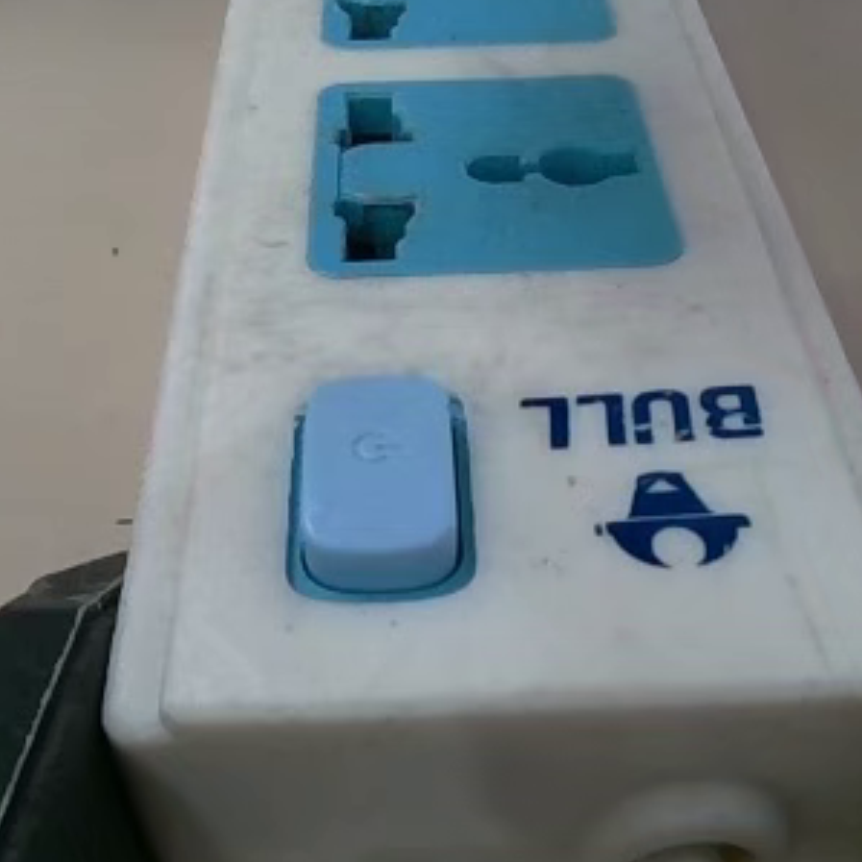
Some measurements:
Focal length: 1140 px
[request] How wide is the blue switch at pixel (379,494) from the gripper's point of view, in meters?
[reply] 0.011 meters
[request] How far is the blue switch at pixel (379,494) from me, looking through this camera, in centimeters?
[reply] 7.4 centimeters
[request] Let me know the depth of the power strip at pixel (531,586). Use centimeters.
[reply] 7.3 centimeters
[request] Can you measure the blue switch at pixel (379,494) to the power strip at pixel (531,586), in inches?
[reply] 0.5 inches
